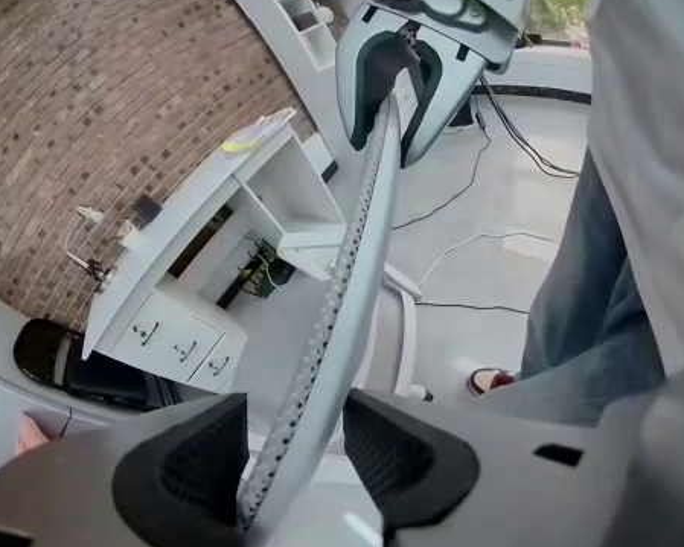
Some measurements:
Please report the distance between the lens and the surface at x=92, y=259. Report lengths in centimetres. Round it. ~64 centimeters.
How far away from the viewer does the surface at x=195, y=183 sit, in centimetres? Round it. ~83 centimeters.
Say whether the surface at x=340, y=197 sits closer to the lens than the surface at x=119, y=313 does. Nope.
Where along the depth axis is the surface at x=441, y=386, counting from the camera, in centimetres? Round it. ~77 centimeters.
The surface at x=189, y=227 closer than 40 centimeters to the lens? Nope.
